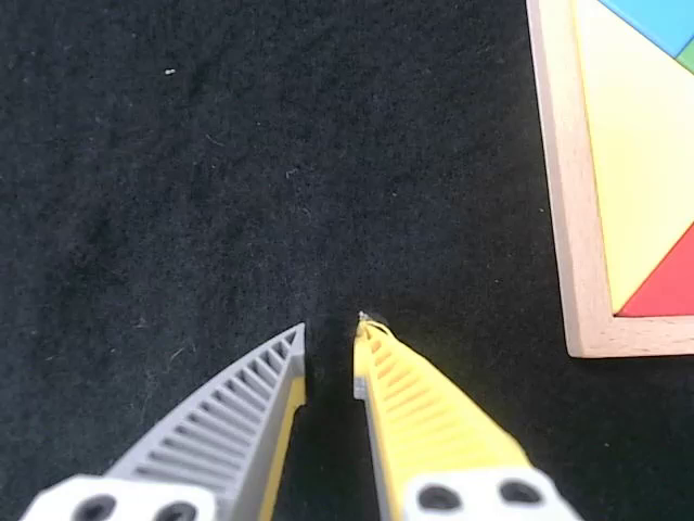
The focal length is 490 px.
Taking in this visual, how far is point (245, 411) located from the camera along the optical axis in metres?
0.094

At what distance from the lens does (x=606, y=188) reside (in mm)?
141

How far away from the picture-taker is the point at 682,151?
0.141 metres

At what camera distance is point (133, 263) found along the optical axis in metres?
0.142

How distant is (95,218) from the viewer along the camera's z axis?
0.145m

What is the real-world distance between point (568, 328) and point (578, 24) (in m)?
0.089

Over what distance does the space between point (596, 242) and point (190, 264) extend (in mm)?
116

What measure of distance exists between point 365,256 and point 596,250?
65mm

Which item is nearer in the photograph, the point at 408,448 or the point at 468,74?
the point at 408,448

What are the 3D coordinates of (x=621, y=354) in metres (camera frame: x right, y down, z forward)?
(0.079, 0.027, 0.136)

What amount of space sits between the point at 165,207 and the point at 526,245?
0.347 feet

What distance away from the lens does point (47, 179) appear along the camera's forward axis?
0.148 metres

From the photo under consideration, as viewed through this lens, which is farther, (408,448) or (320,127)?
(320,127)

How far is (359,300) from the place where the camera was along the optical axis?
142 millimetres

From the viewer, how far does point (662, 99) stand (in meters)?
0.143

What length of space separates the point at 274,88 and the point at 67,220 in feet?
0.238

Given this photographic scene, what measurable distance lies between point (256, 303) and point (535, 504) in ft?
0.296

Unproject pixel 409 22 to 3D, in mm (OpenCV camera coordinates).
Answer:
(23, -71, 153)

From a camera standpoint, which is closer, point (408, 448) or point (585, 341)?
point (408, 448)

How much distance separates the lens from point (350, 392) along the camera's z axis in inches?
5.41

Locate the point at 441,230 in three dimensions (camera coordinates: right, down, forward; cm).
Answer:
(3.1, -0.7, 14.4)
